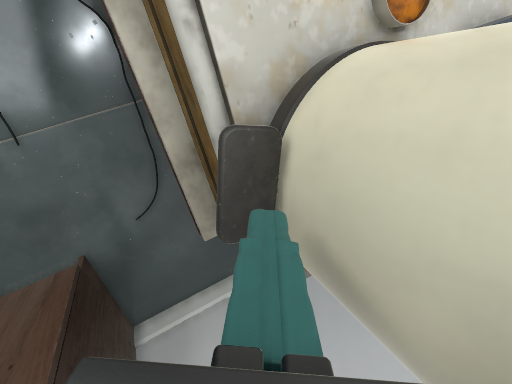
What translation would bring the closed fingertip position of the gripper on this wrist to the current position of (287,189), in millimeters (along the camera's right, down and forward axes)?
(18, -20, 50)

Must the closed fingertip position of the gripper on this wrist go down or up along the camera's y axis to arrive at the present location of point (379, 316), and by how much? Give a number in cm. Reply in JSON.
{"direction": "down", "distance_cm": 5.1}

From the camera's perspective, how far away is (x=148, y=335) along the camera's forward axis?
1068 mm

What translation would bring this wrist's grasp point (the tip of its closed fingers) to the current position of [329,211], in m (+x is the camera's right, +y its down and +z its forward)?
(0.039, -0.006, 0.006)

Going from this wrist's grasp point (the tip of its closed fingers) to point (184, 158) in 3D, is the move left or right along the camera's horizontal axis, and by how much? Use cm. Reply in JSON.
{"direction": "left", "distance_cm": 10.3}

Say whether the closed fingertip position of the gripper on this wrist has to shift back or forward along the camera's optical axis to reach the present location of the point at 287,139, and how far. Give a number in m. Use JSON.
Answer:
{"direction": "forward", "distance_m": 0.056}

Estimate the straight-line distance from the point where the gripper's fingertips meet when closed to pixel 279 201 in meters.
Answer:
0.07

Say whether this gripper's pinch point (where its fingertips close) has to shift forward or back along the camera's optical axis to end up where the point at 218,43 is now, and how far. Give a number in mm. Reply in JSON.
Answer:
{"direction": "forward", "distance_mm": 43}

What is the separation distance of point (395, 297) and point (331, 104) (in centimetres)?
12.8

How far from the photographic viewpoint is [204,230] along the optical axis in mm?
415

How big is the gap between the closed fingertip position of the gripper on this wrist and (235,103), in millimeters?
115

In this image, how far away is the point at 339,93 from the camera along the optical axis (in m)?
0.19

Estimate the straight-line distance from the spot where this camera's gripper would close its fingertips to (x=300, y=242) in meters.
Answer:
0.06

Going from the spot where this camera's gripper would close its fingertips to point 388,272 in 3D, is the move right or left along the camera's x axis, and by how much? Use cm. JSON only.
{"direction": "right", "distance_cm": 5.9}

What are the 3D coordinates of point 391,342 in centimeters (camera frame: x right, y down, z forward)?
(7.7, 8.5, 15.5)

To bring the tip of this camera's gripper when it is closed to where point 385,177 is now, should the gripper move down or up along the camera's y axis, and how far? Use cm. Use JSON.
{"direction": "up", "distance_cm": 2.6}

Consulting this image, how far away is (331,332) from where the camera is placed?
91.2 centimetres

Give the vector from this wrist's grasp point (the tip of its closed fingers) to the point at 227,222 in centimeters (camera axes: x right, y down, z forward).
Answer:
(-2.9, 0.5, 4.7)

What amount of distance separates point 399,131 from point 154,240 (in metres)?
1.04

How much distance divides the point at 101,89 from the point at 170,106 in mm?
631
